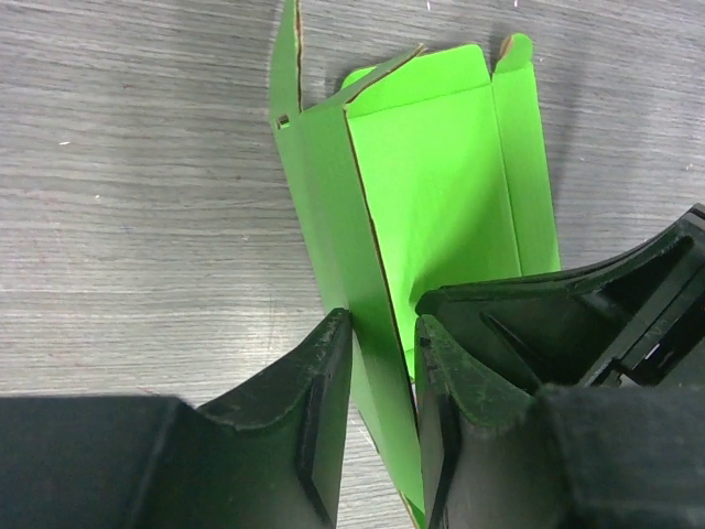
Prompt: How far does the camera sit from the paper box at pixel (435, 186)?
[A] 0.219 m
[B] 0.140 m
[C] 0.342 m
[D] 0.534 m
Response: A

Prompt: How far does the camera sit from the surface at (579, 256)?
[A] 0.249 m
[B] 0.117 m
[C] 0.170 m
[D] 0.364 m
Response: A

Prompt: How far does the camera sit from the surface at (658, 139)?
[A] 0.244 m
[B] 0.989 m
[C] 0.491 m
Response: A

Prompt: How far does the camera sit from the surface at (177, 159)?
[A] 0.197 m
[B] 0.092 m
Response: A

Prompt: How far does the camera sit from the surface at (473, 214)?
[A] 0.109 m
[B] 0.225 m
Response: B

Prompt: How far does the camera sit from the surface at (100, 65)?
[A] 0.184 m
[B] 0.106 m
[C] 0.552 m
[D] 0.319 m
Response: A

